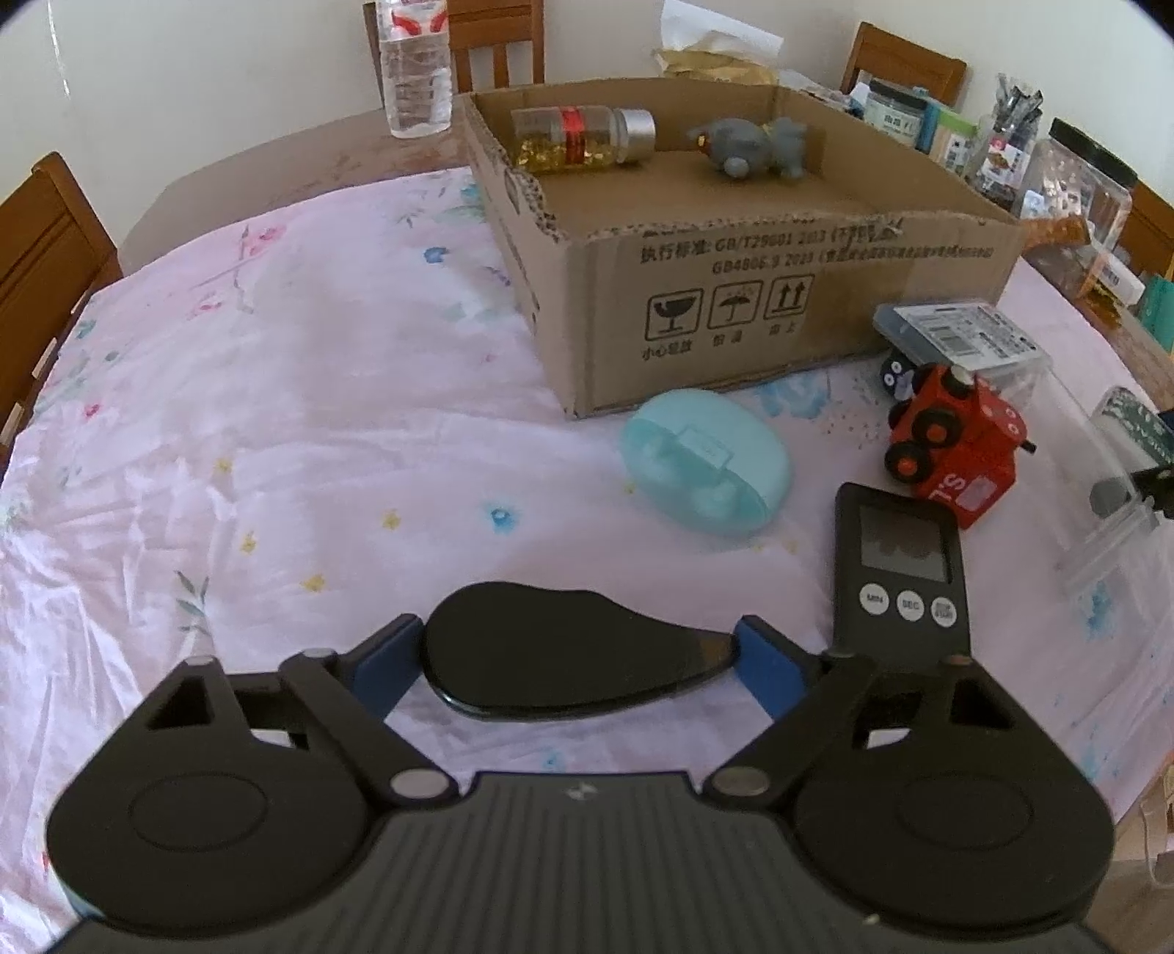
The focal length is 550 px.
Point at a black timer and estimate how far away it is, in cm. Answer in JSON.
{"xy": [899, 565], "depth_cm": 15.8}
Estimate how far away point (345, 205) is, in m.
0.31
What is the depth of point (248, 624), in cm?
14.9
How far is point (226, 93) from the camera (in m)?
0.75
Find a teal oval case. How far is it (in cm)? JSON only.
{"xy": [704, 470], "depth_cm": 16.5}
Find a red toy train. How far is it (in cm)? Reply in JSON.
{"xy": [954, 448], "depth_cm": 15.5}
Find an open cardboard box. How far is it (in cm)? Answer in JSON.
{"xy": [807, 271], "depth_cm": 17.2}
